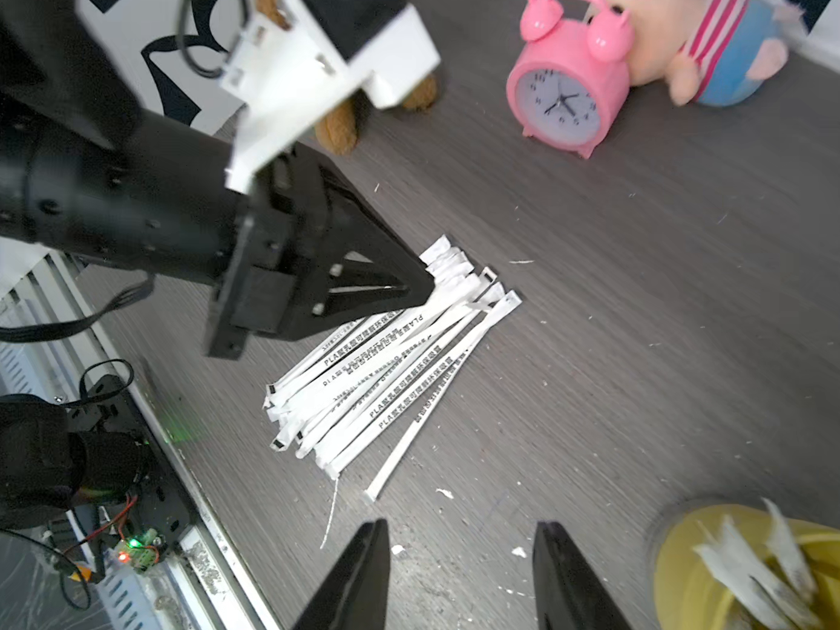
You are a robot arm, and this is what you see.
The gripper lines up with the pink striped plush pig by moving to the right.
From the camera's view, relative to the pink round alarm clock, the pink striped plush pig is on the right.
